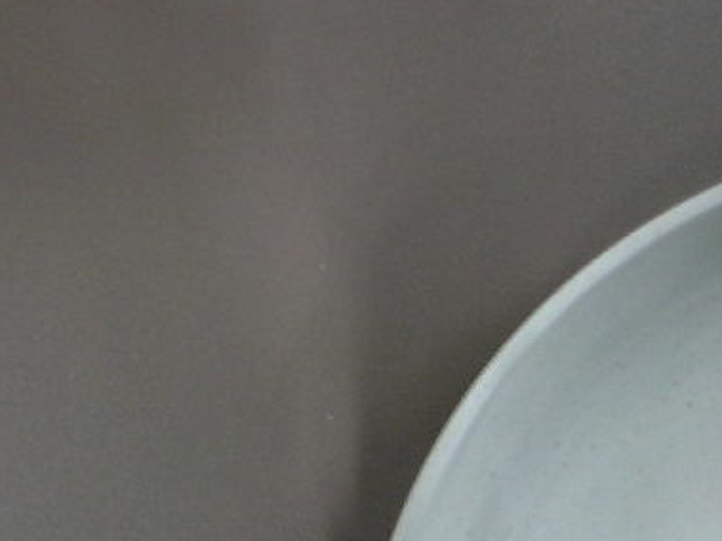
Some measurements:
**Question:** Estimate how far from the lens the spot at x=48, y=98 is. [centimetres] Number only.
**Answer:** 17.1

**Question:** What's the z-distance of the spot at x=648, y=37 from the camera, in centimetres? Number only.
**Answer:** 17.6

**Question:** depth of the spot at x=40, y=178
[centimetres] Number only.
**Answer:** 17.1

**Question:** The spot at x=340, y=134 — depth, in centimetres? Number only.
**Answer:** 17.3

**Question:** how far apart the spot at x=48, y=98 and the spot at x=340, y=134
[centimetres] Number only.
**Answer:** 5.8

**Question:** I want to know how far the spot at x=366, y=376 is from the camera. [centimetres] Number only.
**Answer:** 17.3

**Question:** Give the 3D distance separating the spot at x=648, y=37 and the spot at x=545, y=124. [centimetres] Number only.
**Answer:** 2.6

